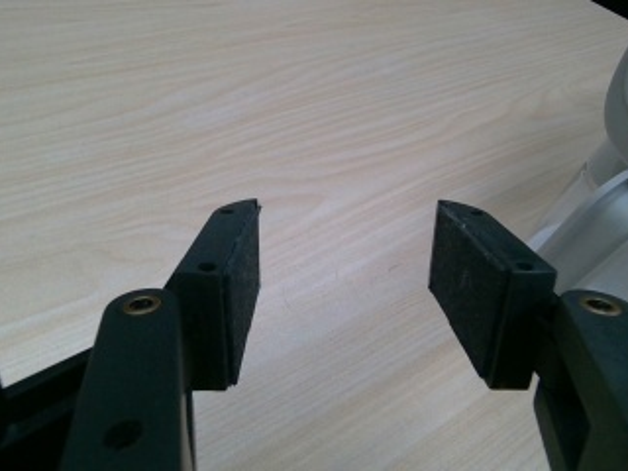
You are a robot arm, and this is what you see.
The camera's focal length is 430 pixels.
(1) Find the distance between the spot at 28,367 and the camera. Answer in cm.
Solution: The camera is 16.8 centimeters from the spot at 28,367.
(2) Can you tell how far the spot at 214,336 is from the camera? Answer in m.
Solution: It's 0.081 meters away.
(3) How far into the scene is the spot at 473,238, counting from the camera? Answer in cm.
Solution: Its depth is about 9.0 centimeters.
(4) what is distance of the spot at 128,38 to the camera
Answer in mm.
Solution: I'd say 328 millimeters.
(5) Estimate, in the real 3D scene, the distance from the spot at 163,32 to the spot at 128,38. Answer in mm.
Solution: Around 28 millimeters.
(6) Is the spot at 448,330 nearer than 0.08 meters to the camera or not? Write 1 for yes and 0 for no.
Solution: 0
